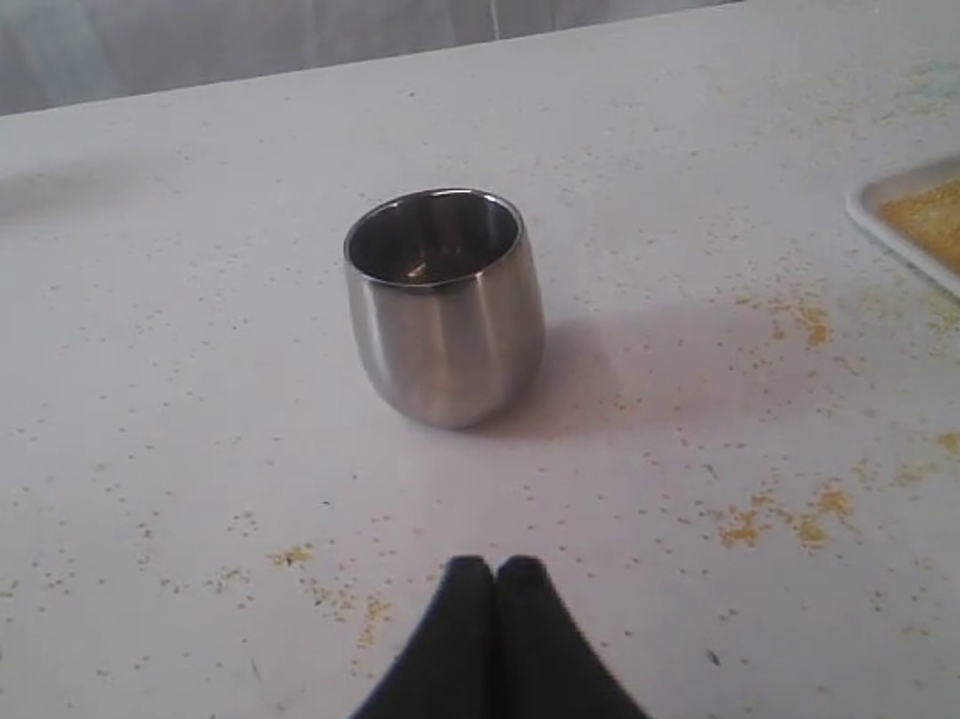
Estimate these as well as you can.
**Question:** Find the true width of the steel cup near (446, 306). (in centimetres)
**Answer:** Approximately 7 centimetres

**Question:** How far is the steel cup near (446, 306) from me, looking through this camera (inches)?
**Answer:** Approximately 12 inches

